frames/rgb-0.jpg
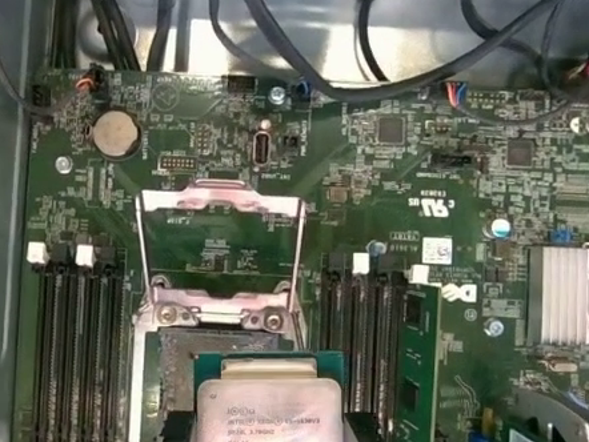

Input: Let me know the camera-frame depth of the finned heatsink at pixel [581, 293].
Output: The finned heatsink at pixel [581, 293] sits about 23.5 centimeters away.
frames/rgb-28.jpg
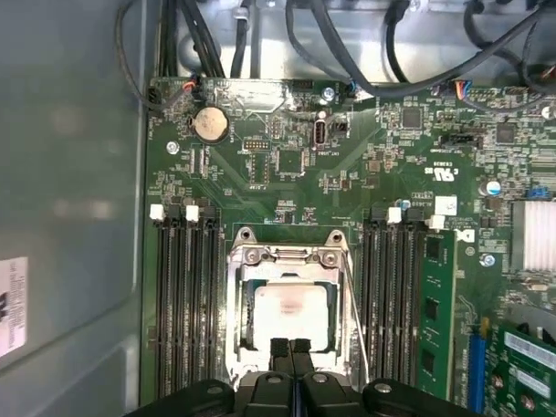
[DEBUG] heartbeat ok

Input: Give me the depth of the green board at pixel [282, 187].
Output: Depth: 22.3 centimeters.
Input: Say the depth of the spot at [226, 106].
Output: 22.4 centimeters, roughly.
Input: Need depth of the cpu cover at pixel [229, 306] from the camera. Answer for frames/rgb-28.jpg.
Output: Its depth is about 21.9 centimeters.
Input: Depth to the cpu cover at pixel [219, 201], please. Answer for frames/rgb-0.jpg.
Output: Around 23.3 centimeters.
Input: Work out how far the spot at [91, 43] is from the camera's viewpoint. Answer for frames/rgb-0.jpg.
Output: The depth is 24.8 centimeters.
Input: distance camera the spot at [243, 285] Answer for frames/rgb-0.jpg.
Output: 23.4 centimeters or so.
